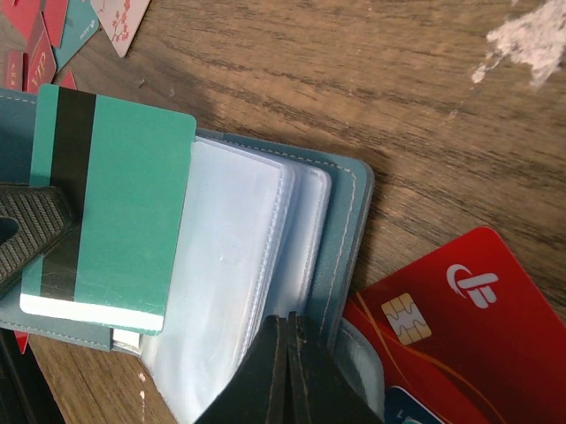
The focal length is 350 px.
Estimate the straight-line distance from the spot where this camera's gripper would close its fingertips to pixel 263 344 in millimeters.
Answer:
22

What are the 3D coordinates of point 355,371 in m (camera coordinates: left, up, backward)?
(-0.019, -0.041, -0.088)

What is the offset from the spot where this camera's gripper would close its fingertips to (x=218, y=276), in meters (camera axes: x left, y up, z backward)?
(0.020, 0.016, -0.006)

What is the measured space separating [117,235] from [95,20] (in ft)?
0.438

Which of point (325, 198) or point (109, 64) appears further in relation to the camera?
point (109, 64)

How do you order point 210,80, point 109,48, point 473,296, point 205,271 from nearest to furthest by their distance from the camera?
point 473,296
point 205,271
point 210,80
point 109,48

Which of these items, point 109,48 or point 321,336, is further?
point 109,48

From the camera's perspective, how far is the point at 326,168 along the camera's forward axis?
0.088m

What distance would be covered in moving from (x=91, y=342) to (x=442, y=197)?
5.59 inches

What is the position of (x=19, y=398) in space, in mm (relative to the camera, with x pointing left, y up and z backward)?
(201, -144, -263)

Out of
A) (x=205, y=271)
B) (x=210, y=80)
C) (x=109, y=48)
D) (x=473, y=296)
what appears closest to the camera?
(x=473, y=296)

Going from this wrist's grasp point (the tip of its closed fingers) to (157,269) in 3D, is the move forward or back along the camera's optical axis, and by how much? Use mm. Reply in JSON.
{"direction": "forward", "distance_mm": 29}

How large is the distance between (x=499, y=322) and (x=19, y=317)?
162 mm

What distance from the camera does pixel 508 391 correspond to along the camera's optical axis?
2.78 inches

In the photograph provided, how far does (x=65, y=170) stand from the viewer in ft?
0.395

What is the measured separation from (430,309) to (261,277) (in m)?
0.041

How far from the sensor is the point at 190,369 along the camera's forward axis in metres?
0.109

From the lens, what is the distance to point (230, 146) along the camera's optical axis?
0.341 ft

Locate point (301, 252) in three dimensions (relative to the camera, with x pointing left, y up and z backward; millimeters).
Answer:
(-5, -10, -87)

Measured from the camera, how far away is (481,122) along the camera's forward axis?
0.242ft

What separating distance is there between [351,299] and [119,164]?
90 mm

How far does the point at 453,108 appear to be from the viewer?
77 mm

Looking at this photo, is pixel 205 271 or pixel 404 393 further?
pixel 205 271

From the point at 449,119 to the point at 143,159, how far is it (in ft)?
0.318

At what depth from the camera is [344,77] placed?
9.4 cm

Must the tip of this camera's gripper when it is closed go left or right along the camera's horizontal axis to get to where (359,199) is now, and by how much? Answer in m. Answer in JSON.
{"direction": "right", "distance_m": 0.017}

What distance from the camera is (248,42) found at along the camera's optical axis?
11.6 cm
